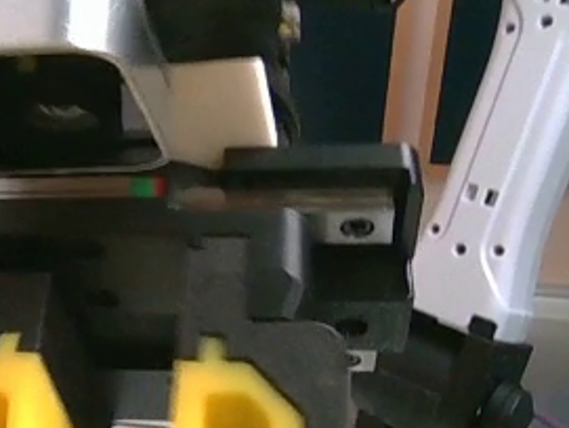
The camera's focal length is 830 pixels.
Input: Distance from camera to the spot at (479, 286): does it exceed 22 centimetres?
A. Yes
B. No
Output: A
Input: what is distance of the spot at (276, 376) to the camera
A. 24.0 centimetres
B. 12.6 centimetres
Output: B
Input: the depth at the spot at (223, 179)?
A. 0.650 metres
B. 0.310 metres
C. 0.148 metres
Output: C
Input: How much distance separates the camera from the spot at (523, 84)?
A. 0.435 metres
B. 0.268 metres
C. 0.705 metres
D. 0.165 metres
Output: A
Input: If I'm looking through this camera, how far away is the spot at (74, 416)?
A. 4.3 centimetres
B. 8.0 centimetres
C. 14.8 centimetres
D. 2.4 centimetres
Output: C
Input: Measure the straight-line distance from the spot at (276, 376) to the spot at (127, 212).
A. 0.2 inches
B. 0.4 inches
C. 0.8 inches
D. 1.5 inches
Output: D
